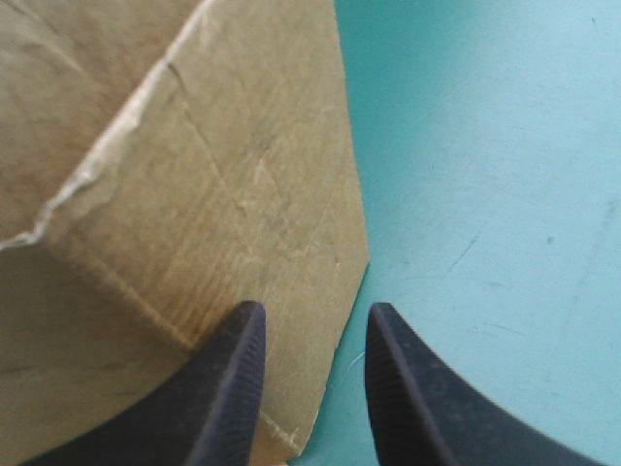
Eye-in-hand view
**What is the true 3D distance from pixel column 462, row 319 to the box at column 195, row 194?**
181 mm

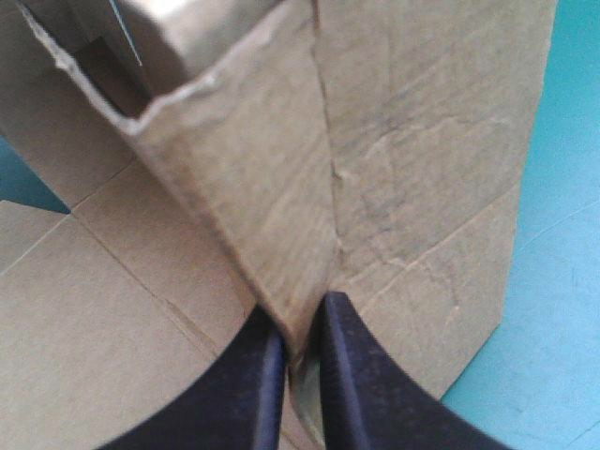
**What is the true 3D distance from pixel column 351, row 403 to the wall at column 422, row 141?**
58 mm

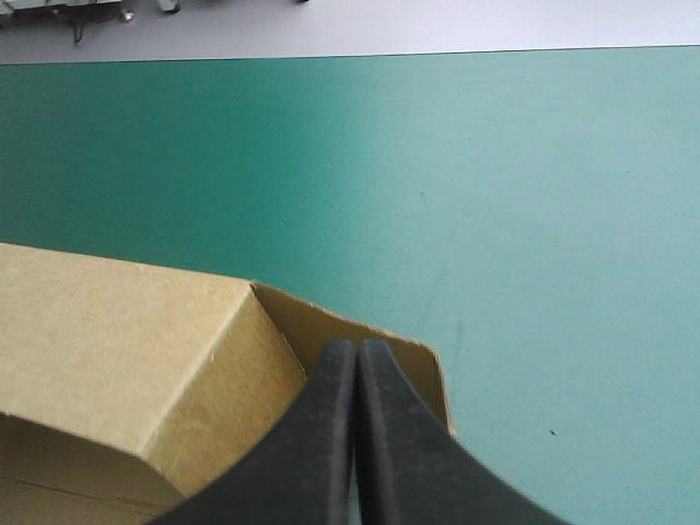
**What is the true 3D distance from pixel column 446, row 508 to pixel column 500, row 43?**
655 mm

